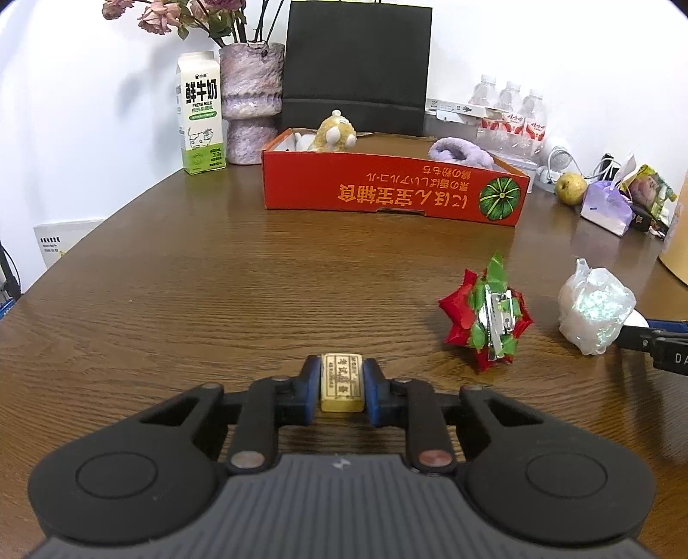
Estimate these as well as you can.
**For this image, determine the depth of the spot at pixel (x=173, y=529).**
Approximately 0.035 meters.

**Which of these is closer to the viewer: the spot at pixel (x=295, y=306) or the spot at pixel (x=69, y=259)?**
I'd say the spot at pixel (x=295, y=306).

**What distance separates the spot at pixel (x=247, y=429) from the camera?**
Close to 0.070 meters.

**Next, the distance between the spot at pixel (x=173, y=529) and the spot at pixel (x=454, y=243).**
0.329 meters

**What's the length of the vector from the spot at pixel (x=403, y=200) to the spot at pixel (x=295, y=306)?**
Around 0.208 meters, point to point.

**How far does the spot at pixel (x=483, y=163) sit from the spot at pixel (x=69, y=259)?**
Around 0.508 meters.

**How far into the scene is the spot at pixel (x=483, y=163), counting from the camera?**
0.354 meters.

